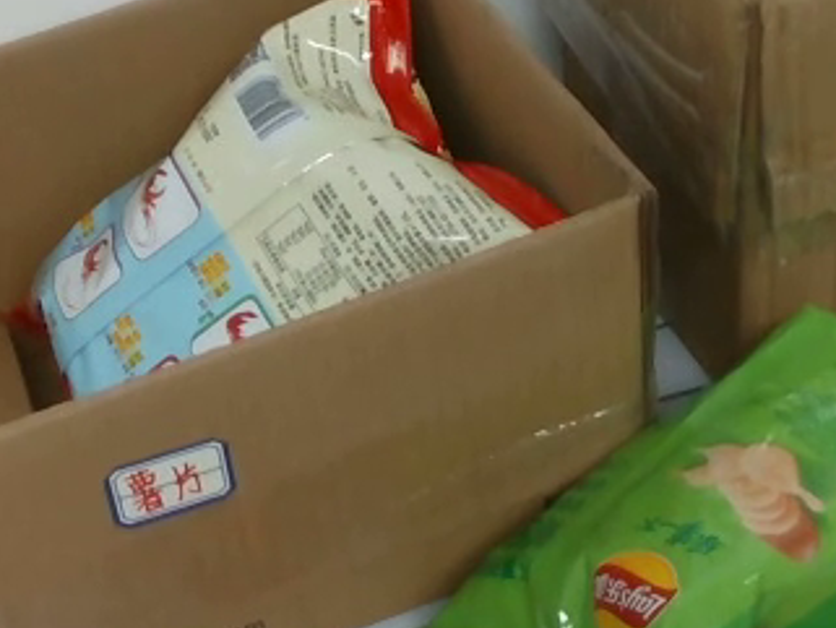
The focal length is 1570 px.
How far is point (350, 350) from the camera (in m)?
0.47
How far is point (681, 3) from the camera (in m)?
0.52
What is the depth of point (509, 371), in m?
0.50
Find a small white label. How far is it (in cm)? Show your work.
Pixel: (178, 480)
Edge pixels: (109, 502), (229, 466)
Size in the image = sqrt((229 - 109)^2 + (502 - 466)^2) = 125 px
True size: about 3.8 cm
Distance = focal length * true size / size in the image = 1570 * 3.8 / 125 = 47.7 cm
